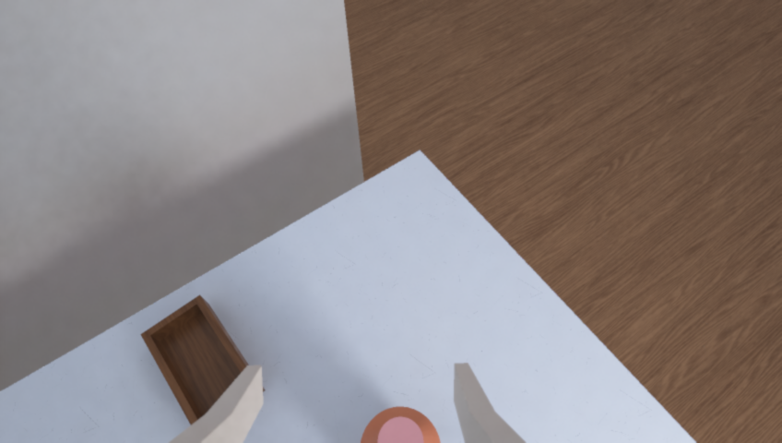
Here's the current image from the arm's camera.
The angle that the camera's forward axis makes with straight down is 31 degrees.
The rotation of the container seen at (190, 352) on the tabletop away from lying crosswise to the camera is 51 degrees.
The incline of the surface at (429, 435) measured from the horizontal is 65 degrees.
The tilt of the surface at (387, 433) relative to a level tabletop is 0 degrees.
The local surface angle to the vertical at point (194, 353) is 90 degrees.
